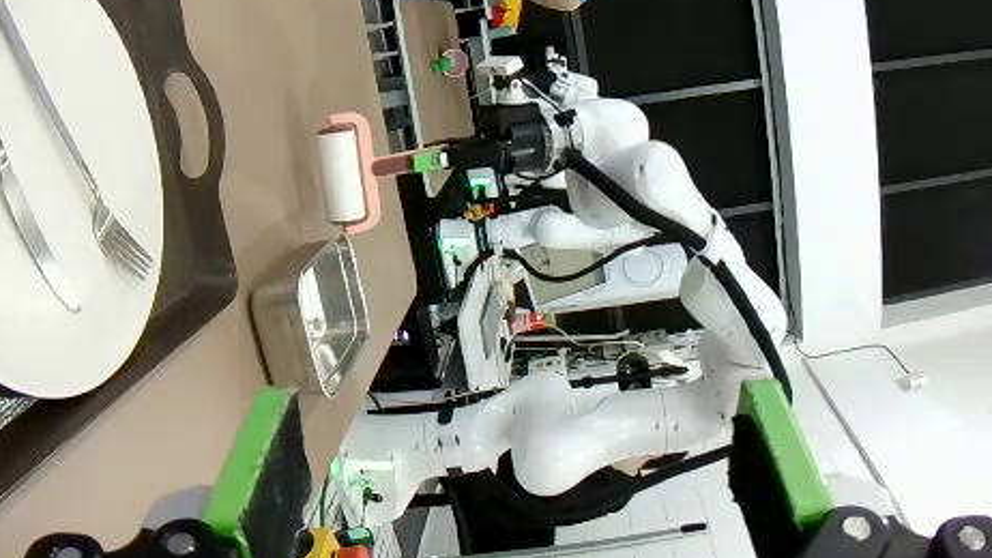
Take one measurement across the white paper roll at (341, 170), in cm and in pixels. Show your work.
Actual size ≈ 9.7 cm
Edge pixels: (337, 132), (347, 222)
Size in pixels = √((347 - 337)² + (222 - 132)²) = 91 px
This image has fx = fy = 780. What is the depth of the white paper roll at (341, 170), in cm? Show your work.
Depth = focal length × actual size / size in pixels = 780 × 9.7 / 91 = 83.1 cm
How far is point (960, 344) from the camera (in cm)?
451.0
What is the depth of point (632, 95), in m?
4.94
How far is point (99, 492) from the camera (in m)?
0.41
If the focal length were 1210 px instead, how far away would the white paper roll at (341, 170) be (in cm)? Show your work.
Depth = focal length × actual size / size in pixels = 1210 × 9.7 / 91 = 129.0 cm
